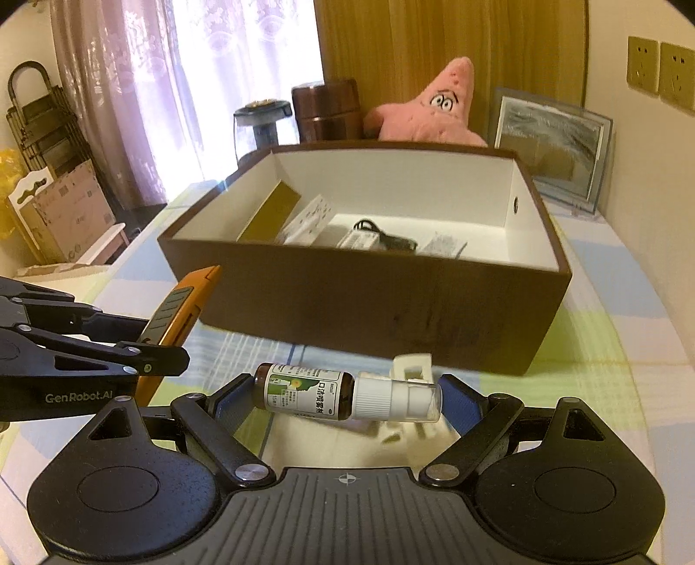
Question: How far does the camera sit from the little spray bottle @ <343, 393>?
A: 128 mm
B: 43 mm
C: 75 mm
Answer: A: 128 mm

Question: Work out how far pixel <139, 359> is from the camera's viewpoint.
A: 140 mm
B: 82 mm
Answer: A: 140 mm

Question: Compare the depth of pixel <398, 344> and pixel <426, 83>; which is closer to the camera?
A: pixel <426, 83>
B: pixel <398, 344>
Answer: B: pixel <398, 344>

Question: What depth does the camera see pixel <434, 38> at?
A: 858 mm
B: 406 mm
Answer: B: 406 mm

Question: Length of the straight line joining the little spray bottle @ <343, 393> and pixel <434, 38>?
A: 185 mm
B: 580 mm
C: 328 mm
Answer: B: 580 mm

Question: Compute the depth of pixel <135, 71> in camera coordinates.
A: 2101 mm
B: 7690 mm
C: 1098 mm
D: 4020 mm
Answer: C: 1098 mm

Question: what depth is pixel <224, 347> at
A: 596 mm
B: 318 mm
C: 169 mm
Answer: B: 318 mm

